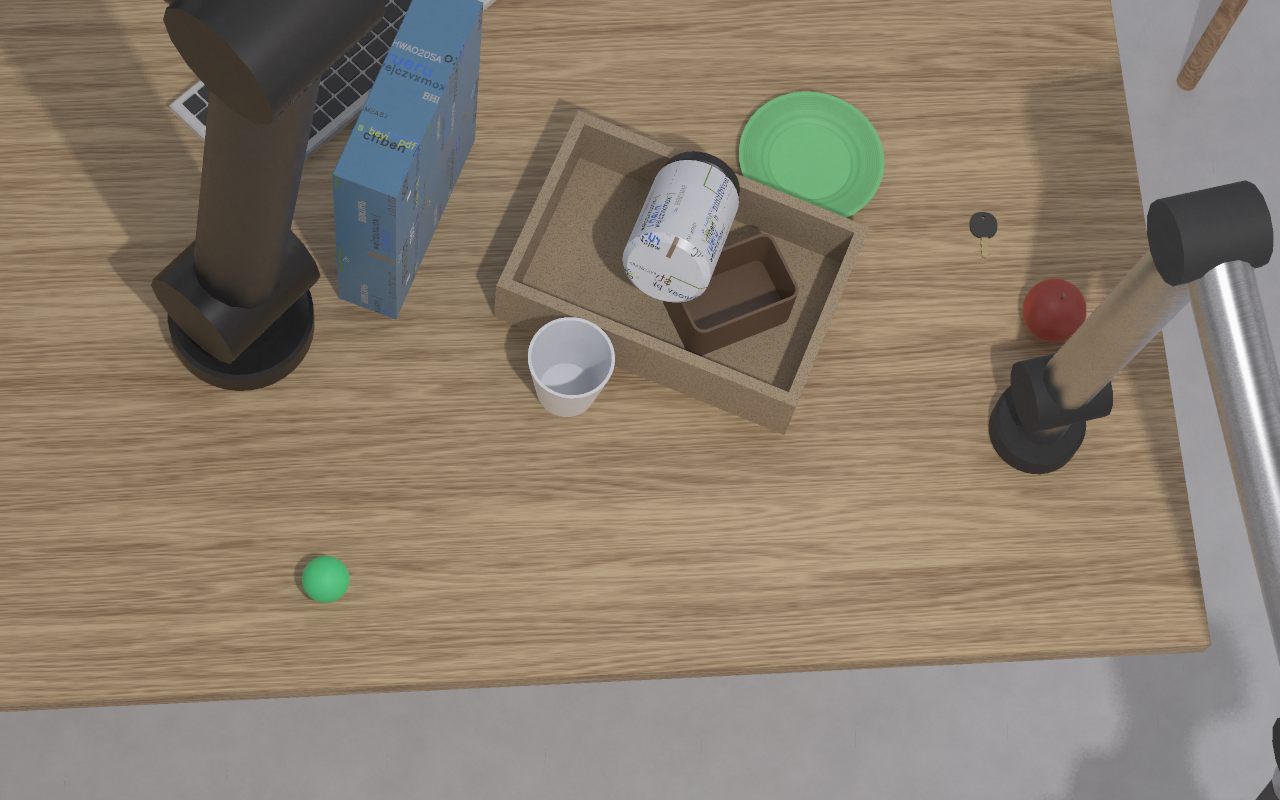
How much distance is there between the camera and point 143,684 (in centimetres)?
232.1

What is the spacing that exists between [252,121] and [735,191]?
0.73 metres

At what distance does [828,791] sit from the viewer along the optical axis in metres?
3.13

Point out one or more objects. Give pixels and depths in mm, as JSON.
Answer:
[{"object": "box", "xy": [406, 152], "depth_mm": 2231}, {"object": "bin", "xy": [737, 297], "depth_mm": 2501}]

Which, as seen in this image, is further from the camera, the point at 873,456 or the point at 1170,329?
the point at 1170,329

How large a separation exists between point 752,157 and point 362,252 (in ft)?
1.40

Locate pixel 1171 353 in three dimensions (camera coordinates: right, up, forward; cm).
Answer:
(69.4, 6.1, 338.1)

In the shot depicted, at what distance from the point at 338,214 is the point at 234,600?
1.204 ft

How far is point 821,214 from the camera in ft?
8.08

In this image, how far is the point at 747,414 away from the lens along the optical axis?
8.040 feet

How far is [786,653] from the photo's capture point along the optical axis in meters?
2.38

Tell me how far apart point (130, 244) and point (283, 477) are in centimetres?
27.9

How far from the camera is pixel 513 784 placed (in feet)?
10.18

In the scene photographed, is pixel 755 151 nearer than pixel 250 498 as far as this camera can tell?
No

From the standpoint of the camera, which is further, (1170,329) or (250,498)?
(1170,329)

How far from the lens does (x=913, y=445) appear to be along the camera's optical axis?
246.8cm

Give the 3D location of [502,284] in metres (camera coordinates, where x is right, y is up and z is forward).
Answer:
(-0.128, 0.107, 2.409)

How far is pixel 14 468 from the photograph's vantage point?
7.816 feet
